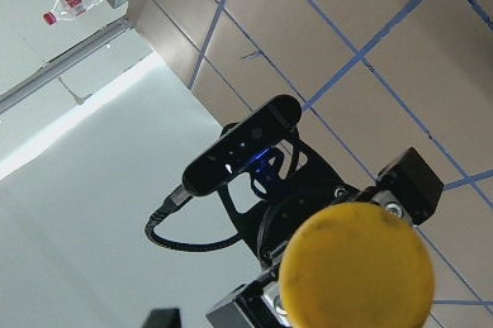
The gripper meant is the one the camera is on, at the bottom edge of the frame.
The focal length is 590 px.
Q1. Is the cap at pixel (x=355, y=277) less than 1 centimetre from where the fingers end? (Y/N)
A1. N

